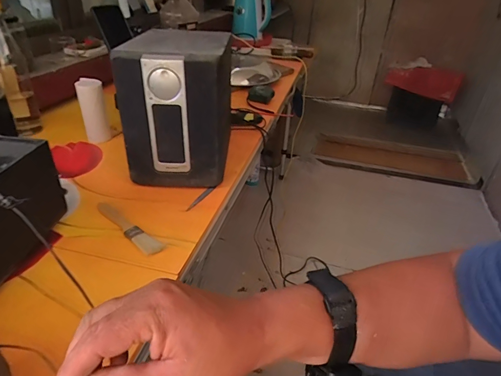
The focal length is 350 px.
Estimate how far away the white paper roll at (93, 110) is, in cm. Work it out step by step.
Edges: (86, 77), (101, 143)
Real size across the line of sight ≈ 14.5 cm
Size in pixels = √((101 − 86)² + (143 − 77)²) = 68 px
Distance = focal length × real size ÷ size in pixels = 350 × 14.5 ÷ 68 = 74.6 cm
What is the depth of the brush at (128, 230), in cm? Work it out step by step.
Edges: (97, 205), (159, 252)
Real size across the line of sight ≈ 11.5 cm
Size in pixels = √((159 − 97)² + (252 − 205)²) = 78 px
Distance = focal length × real size ÷ size in pixels = 350 × 11.5 ÷ 78 = 51.6 cm
